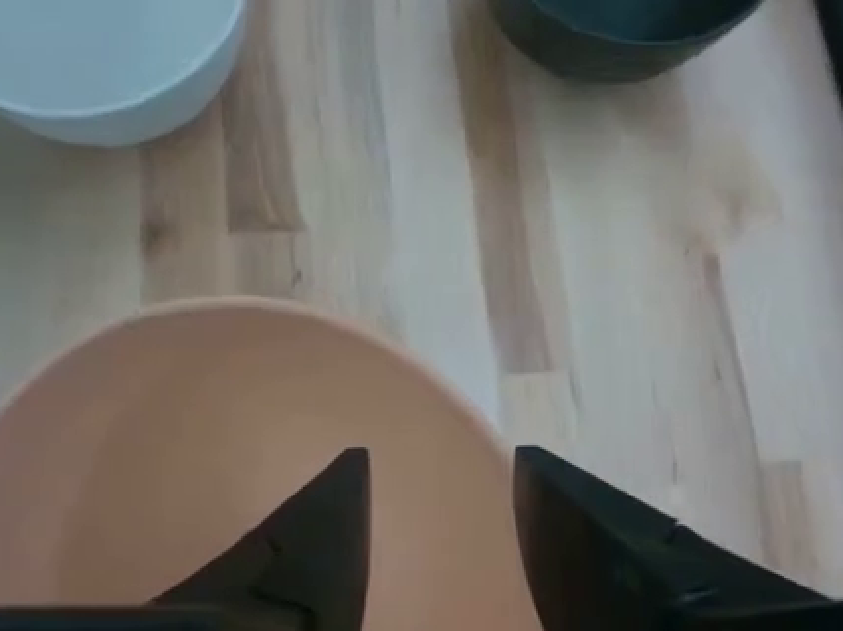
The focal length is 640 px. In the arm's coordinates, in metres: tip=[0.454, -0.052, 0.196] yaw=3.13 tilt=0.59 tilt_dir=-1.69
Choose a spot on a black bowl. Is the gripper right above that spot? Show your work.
Black bowl: at (600, 40)
Spot straight below the gripper: (367, 493)
Offset right in the image ≈ 0.103 m
Offset up in the image ≈ 0.207 m
Image right, in the arm's axes = (cos(yaw), sin(yaw)) = (cos(3.13), sin(3.13)) = (-1.000, 0.012)
Image up, in the arm's axes = (-sin(yaw), cos(yaw)) = (-0.012, -1.000)
Move = offset right × image right + offset up × image up = 0.103 × (-1.000, 0.012) + 0.207 × (-0.012, -1.000) = (-0.105, -0.206) m
Target = tip + move = (0.454, -0.052) + (-0.105, -0.206) = (0.349, -0.258) m
Length of the move = √((-0.105)² + (-0.206)²) = 0.231 m
Lined up (within 0.02 m)? 0.231 ≥ 0.02, so no
